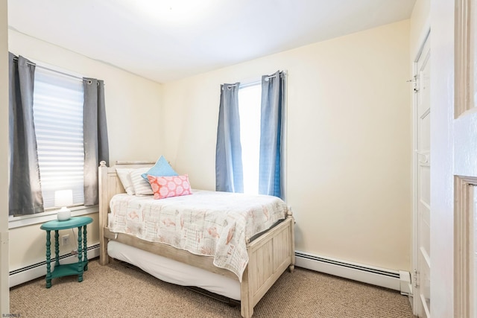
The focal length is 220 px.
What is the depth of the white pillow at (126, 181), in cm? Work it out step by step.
Edges: (126, 168), (128, 194)
True span ≈ 33.0 cm
Apparent span = √((128 − 126)² + (194 − 168)²) = 26 px
Distance from the camera = focal length × true span ÷ apparent span = 220 × 33.0 ÷ 26 = 279.2 cm
